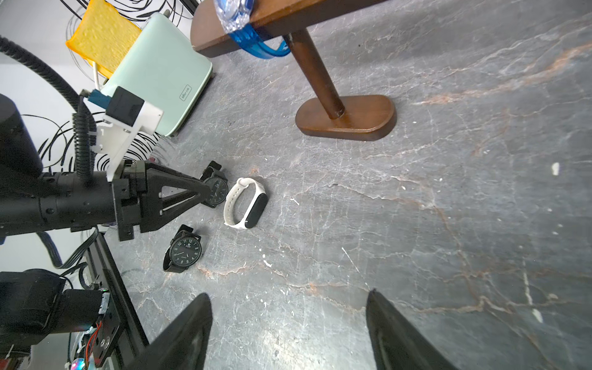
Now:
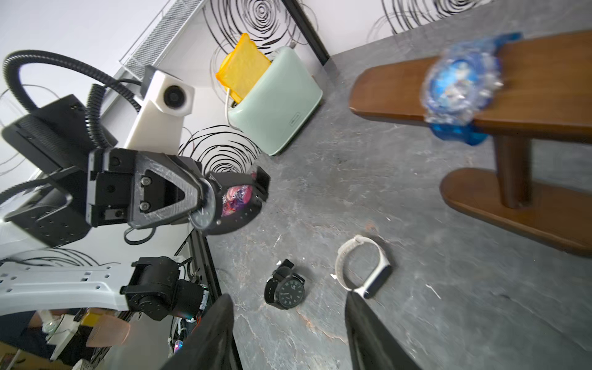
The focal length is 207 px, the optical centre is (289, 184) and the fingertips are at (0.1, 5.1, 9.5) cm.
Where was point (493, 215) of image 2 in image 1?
[326, 128]
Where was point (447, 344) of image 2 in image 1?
[303, 235]
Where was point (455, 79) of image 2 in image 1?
out of view
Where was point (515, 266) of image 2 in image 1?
[340, 161]
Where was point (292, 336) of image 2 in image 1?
[194, 291]
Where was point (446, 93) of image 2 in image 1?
[228, 1]
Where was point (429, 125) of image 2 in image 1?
[232, 37]
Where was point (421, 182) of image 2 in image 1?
[287, 122]
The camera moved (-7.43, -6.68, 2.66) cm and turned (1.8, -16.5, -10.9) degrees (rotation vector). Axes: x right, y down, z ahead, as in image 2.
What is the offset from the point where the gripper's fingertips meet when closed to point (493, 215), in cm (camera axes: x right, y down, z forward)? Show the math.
Same point in image 1: (326, 128)
Lens distortion: small
With the camera's turn undone = (326, 128) rotated by (-1.8, 16.5, 10.9) degrees = (403, 144)
Parallax in x = 403 - 493 = -90 px
Pixels from centre = 403 - 289 = 114 px
Depth = (focal length * move right - pixels from centre * move ahead) / parallax = (207 * (-7.43) - 114 * 2.66) / (-90) = (-1538.01 - 303.24) / (-90) = -1841.25 / (-90) = 20.5 cm
Right of the camera: about 20.3 cm
Down from the camera: about 2.9 cm
From the fingertips = (right, down, depth) - fingertips = (20.3, 2.9, 20.5) - (0.1, 5.1, 9.5) = (20.2, -2.2, 11.0) cm
If I closed now, would that point be between the fingertips? no
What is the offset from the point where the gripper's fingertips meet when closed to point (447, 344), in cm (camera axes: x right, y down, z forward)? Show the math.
Same point in image 1: (303, 235)
Lens distortion: small
With the camera's turn undone = (303, 235) rotated by (-1.8, 16.5, 10.9) degrees = (354, 253)
Parallax in x = 354 - 447 = -93 px
Pixels from centre = 354 - 289 = 65 px
Depth = (focal length * move right - pixels from centre * move ahead) / parallax = (207 * (-7.43) - 65 * 2.66) / (-93) = (-1538.01 - 172.9) / (-93) = -1710.91 / (-93) = 18.4 cm
Right of the camera: about 14.1 cm
Down from the camera: about 13.3 cm
From the fingertips = (right, down, depth) - fingertips = (14.1, 13.3, 18.4) - (0.1, 5.1, 9.5) = (14.0, 8.2, 8.9) cm
If I closed now, would that point be between the fingertips? no
